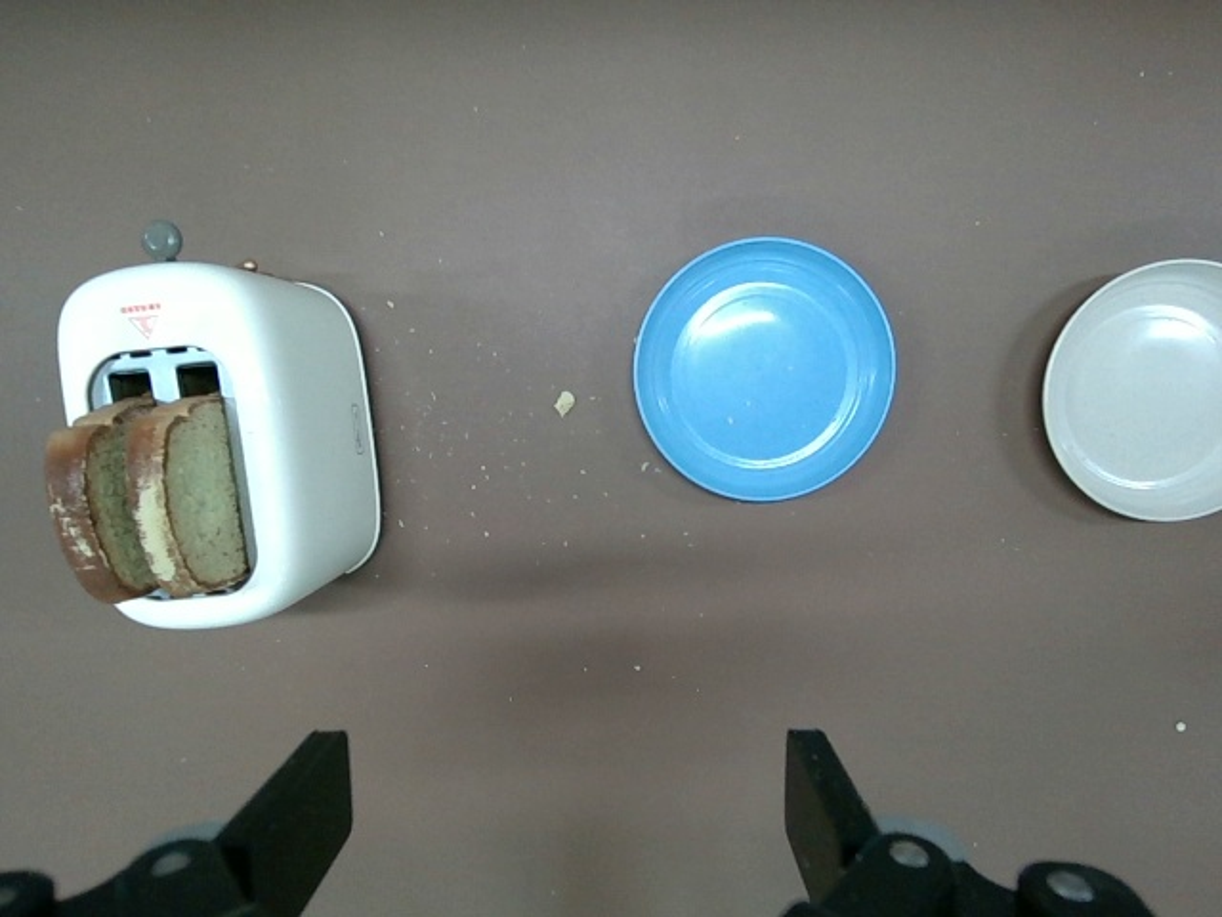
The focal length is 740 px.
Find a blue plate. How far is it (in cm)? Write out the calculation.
Position in the image: (766, 344)
Edge pixels: (764, 237), (764, 499)
Size in the image = 499 − 237 = 262 px
Actual size ≈ 20.0 cm
Depth = focal length × actual size ÷ size in the image = 740 × 20.0 ÷ 262 = 56.5 cm
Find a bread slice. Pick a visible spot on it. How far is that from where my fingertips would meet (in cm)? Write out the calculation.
Where the fingertips would meet: at (570, 746), depth ≈ 16.4 cm
Bread slice: at (180, 459), depth ≈ 38.7 cm
Forward = object depth − fingertip depth = 38.7 − 16.4 = 22.3 cm
Right of the fingertips ≈ -22.0 cm
Down from the fingertips ≈ -6.6 cm
Distance = √(forward² + right² + down²) = √(22.3² + (-22.0)² + (-6.6)²) = 32.0 cm
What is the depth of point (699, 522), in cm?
60.2
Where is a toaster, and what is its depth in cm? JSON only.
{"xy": [172, 329], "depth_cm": 43.0}
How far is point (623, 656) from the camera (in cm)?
61.6
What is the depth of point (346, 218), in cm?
57.9
